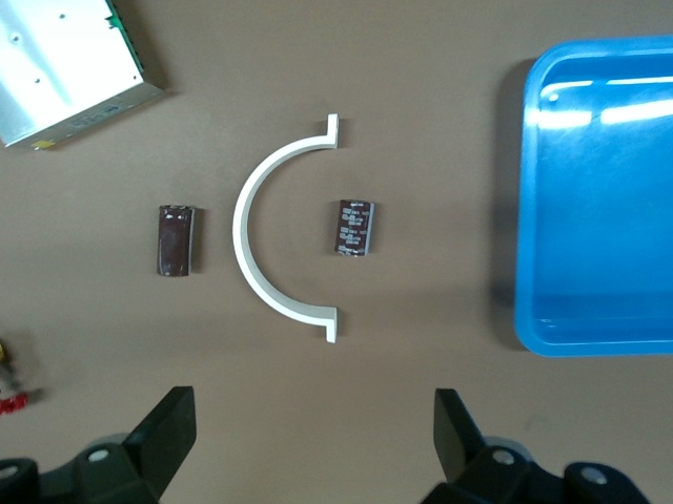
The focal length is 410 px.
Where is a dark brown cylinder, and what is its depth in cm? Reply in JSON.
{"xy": [175, 239], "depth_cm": 35.7}
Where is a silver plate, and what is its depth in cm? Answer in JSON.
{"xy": [62, 59], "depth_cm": 31.8}
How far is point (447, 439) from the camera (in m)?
0.131
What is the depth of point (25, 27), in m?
0.314
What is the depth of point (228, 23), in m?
0.346
